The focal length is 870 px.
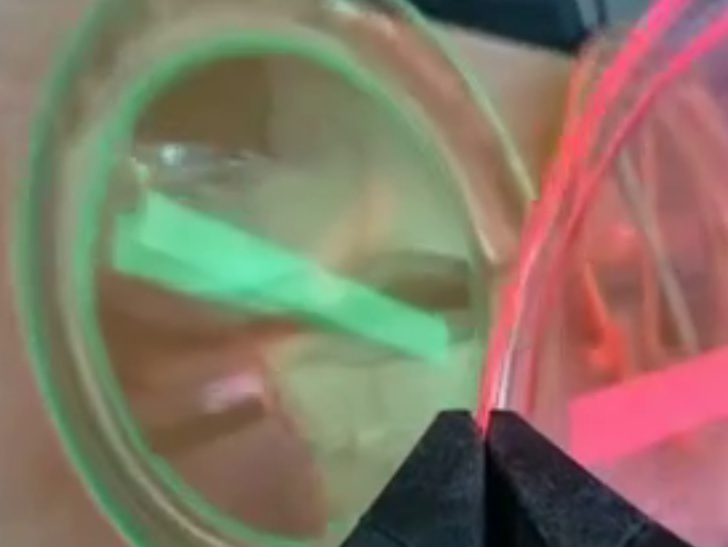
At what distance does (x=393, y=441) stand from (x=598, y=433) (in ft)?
0.242

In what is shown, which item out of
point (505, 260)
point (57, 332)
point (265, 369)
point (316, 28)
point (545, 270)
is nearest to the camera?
point (545, 270)

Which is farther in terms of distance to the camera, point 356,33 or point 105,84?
point 356,33

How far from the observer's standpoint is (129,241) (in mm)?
163

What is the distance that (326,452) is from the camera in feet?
0.611

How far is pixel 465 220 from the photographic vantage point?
232mm

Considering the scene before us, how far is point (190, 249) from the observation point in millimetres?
171

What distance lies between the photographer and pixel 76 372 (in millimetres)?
155

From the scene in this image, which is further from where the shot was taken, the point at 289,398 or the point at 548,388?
the point at 289,398

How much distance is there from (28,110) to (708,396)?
0.132 meters

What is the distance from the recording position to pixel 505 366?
0.401 ft

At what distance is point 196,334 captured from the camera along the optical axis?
0.552 ft

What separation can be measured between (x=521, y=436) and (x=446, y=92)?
6.02 inches

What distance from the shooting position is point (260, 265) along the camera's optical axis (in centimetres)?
18.2

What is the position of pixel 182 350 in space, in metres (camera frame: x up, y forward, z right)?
(-0.015, 0.166, -0.034)

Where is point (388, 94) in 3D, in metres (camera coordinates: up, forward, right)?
(0.044, 0.217, 0.006)

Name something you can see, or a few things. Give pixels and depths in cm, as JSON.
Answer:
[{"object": "green plate", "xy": [230, 324], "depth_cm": 17.4}]

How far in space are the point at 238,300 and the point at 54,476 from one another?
49mm
